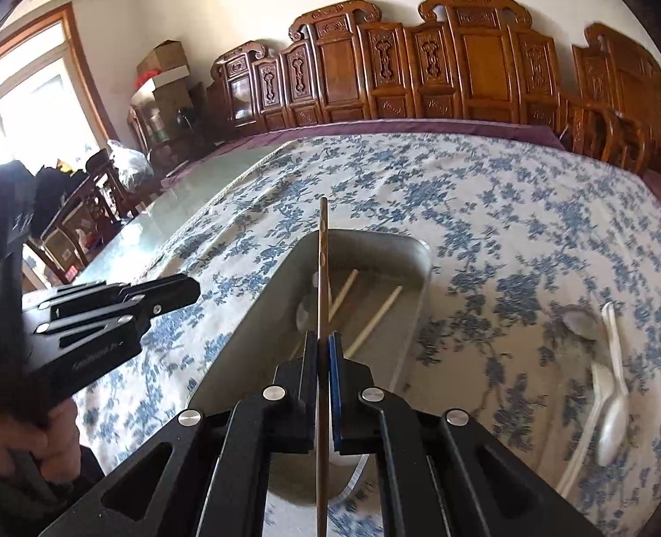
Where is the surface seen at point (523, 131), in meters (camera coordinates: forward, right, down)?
(0.762, 0.766, -0.546)

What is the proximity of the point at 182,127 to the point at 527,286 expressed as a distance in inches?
79.37

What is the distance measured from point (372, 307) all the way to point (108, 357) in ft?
0.678

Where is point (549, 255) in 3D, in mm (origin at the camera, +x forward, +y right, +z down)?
(228, 244, -16)

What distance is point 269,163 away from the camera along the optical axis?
59.2 cm

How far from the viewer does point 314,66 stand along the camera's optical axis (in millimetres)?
1132

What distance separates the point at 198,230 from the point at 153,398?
32.3cm

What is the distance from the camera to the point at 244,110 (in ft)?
4.845

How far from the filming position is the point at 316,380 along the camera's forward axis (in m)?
0.086

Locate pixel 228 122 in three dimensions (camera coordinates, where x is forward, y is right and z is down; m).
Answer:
(1.586, -0.697, -1.020)

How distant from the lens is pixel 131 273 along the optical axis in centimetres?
42.0

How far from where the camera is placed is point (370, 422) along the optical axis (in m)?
0.070

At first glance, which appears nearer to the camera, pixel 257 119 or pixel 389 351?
pixel 389 351

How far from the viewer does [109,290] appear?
133mm

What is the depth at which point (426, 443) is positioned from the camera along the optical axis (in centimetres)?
6.4

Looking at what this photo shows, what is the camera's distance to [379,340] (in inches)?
8.50

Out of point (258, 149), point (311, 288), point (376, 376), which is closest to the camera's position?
point (376, 376)

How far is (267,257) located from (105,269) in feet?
1.579

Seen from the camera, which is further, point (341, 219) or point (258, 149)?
point (258, 149)

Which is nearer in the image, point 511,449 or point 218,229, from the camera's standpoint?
point 511,449

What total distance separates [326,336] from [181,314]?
258mm

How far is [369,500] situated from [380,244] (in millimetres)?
205

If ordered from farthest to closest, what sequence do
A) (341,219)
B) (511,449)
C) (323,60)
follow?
1. (323,60)
2. (341,219)
3. (511,449)
